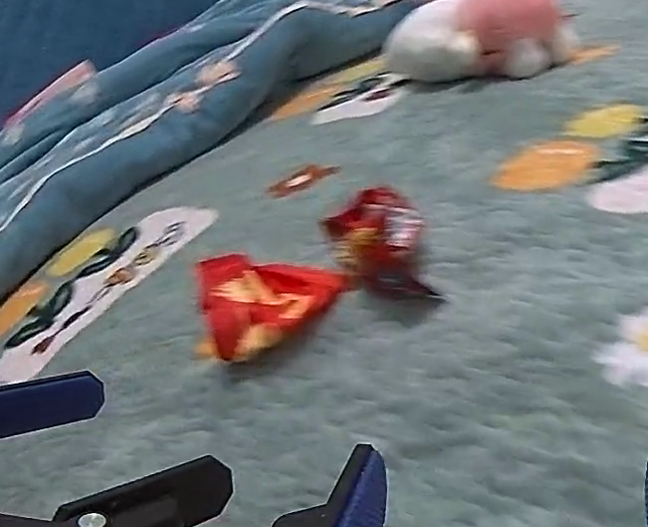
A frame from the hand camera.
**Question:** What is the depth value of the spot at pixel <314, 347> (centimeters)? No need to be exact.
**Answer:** The camera is 45cm from the spot at pixel <314, 347>.

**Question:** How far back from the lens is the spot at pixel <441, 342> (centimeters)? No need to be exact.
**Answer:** Roughly 39cm.

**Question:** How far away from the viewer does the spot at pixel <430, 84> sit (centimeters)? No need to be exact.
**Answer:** 85cm, roughly.

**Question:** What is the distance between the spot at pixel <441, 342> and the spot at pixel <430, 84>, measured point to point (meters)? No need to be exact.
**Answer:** I get 0.56m.

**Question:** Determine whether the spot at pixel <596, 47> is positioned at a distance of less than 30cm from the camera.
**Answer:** no

